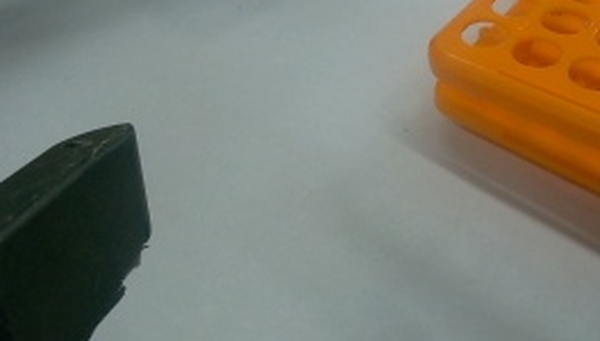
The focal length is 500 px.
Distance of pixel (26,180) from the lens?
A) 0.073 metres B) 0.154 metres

A) 0.073 metres

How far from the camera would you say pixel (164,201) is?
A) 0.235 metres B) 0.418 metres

A) 0.235 metres

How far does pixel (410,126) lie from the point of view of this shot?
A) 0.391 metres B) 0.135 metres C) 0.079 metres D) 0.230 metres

D) 0.230 metres

